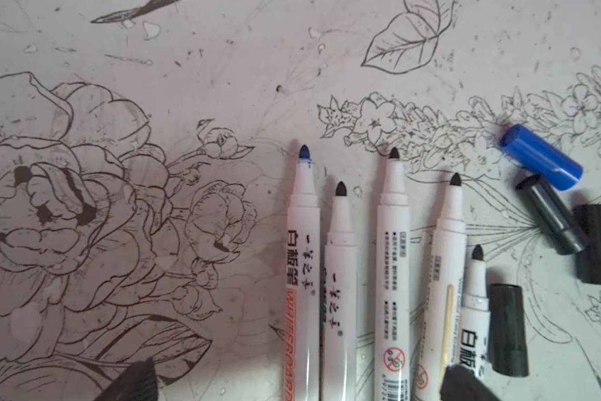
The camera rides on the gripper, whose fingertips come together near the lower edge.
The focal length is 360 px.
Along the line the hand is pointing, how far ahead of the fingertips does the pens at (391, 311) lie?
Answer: 2 inches
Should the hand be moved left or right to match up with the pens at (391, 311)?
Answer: Right
